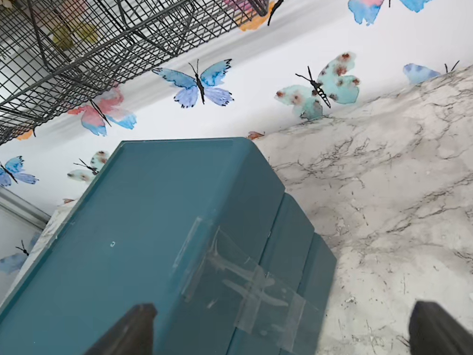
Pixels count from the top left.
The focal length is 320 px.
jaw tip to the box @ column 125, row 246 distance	18 cm
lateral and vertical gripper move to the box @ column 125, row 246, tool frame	11 cm to the left / 8 cm down
